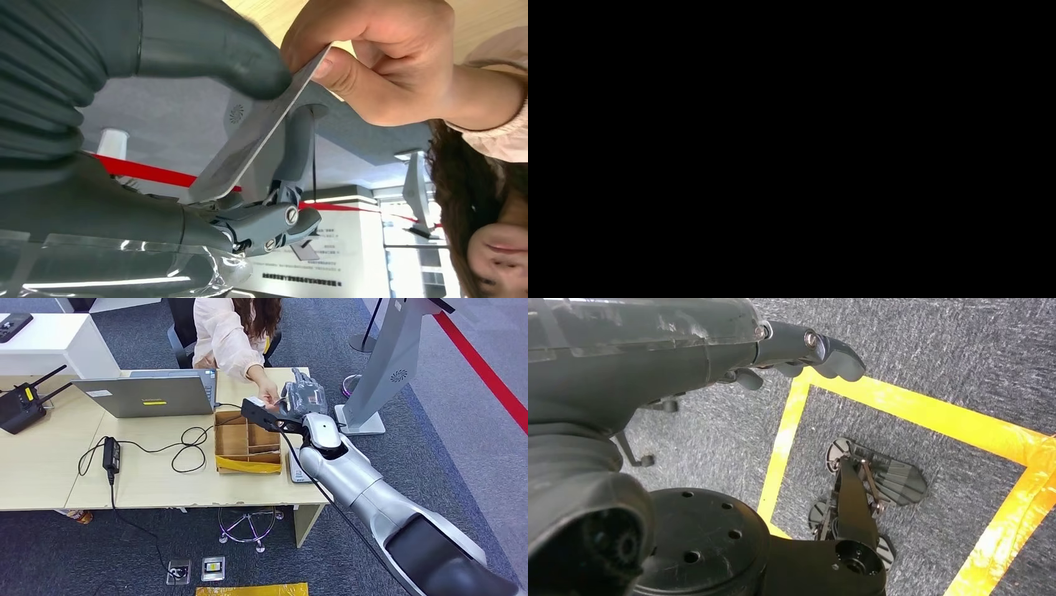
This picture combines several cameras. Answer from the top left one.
deeper object, pixel (252, 171) vs pixel (111, 166)	pixel (252, 171)
straight-line distance pixel (252, 171) to pixel (111, 166)	0.471 meters
